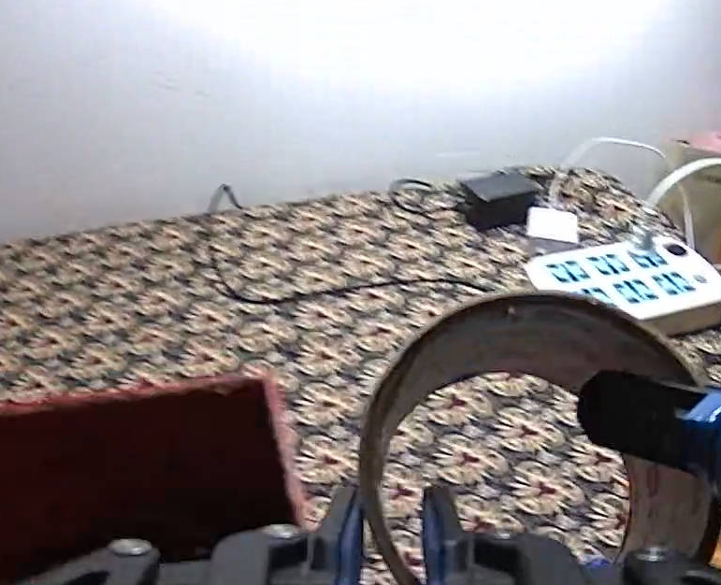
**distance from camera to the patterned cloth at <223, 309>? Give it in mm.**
547 millimeters

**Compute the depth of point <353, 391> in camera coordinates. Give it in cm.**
47.4 centimeters

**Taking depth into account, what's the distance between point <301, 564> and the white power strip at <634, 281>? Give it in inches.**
19.1 inches

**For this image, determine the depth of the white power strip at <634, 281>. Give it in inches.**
20.7 inches

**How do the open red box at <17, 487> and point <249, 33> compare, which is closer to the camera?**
The open red box at <17, 487>

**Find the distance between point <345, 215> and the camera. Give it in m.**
0.666 meters

